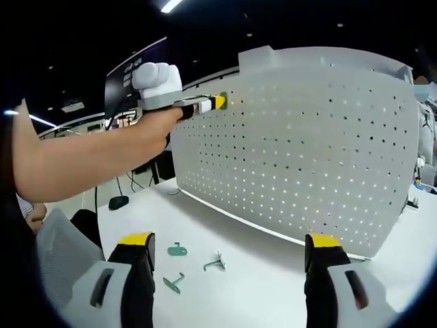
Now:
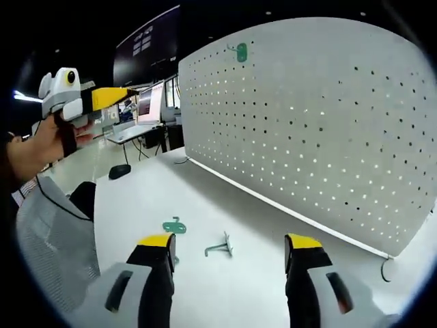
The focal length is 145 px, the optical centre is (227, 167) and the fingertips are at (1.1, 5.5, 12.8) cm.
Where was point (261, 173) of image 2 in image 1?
[252, 197]
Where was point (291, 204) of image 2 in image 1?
[279, 222]
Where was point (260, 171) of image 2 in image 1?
[250, 195]
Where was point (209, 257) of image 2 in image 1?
[207, 272]
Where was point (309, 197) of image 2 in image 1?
[296, 213]
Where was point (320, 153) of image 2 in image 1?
[302, 175]
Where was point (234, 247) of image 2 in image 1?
[226, 262]
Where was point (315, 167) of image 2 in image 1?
[299, 187]
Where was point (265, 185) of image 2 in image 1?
[256, 207]
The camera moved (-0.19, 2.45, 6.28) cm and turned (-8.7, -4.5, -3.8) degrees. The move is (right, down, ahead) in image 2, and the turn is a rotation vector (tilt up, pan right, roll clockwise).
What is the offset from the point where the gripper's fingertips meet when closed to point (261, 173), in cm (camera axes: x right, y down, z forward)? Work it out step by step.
Match in image 1: (252, 197)
Lens distortion: small
Without the rotation = (252, 197) rotated by (8.7, 4.5, 3.8) degrees = (262, 177)
Shift in y = 177 − 173 = 4 px, too small to triangulate
Depth ≈ 29.7 cm
Right of the camera ≈ 7.2 cm
Down from the camera ≈ 1.3 cm
Offset = (right, down, depth) − fingertips = (7.2, 1.3, 29.7) − (1.1, 5.5, 12.8) = (6.1, -4.2, 16.9) cm
Is that point where the fingertips would close? no
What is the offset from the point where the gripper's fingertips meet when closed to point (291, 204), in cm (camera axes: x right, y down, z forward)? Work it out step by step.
Match in image 1: (279, 222)
Lens distortion: too large to triangulate
Depth ≈ 26.2 cm
Right of the camera ≈ 12.9 cm
Down from the camera ≈ 7.4 cm
Offset = (right, down, depth) − fingertips = (12.9, 7.4, 26.2) − (1.1, 5.5, 12.8) = (11.8, 1.9, 13.4) cm
Is that point where the fingertips would close? no
